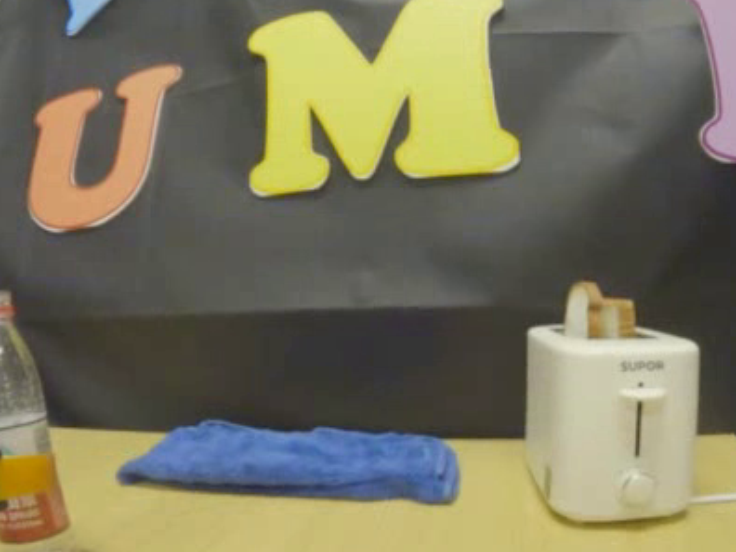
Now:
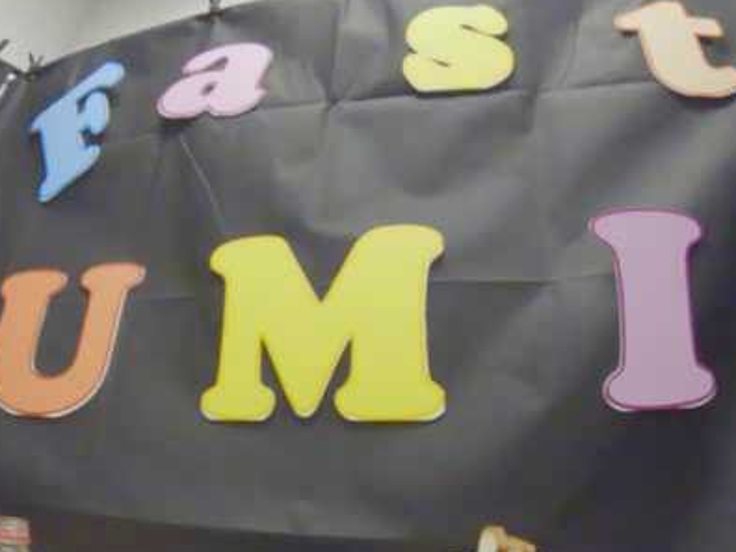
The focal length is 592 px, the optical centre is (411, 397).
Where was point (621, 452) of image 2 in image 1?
[722, 215]
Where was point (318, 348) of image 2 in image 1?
[373, 108]
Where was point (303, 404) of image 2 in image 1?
[361, 166]
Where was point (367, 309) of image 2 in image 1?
[423, 63]
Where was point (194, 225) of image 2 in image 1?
[229, 19]
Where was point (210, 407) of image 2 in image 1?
[260, 183]
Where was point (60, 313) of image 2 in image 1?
[97, 125]
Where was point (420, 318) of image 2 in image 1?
[484, 67]
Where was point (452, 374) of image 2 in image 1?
[525, 123]
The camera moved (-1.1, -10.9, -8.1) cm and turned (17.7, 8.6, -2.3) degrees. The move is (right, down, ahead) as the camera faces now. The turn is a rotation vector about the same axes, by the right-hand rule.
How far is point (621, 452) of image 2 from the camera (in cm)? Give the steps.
Same point in image 1: (722, 215)
Lens distortion: too large to triangulate
Depth by eye ≈ 73.3 cm
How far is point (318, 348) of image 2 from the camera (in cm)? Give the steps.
Same point in image 1: (373, 108)
Lens distortion: too large to triangulate
Depth by eye ≈ 83.1 cm
